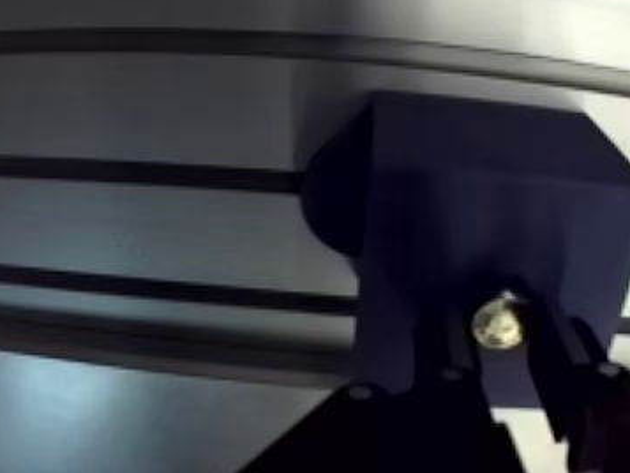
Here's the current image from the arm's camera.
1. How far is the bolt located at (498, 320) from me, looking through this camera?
17.0 cm.
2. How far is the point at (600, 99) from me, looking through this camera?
21.6 cm.
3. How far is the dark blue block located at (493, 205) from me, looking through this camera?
16.3 cm.
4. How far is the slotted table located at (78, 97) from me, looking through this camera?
23.2 cm.
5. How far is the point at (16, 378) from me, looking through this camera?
28.1 cm.
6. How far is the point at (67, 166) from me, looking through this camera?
24.9 cm.
